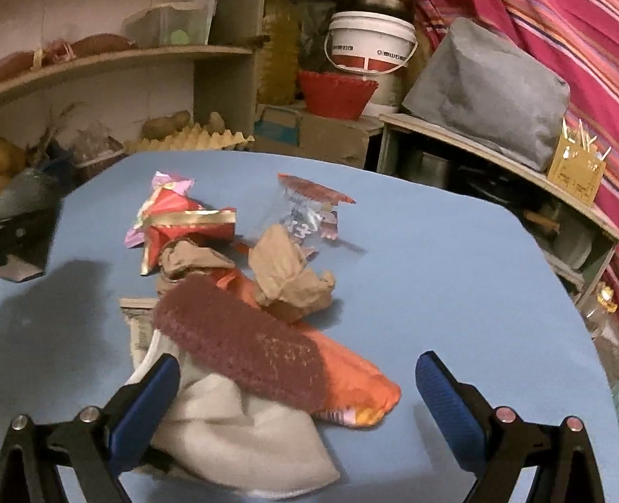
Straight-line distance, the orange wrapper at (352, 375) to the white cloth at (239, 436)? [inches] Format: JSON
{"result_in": 3.1}
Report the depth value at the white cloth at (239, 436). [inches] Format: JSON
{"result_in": 3.7}
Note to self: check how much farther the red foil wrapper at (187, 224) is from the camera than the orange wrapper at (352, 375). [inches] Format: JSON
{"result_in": 1.9}
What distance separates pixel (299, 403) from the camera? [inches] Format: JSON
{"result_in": 4.4}
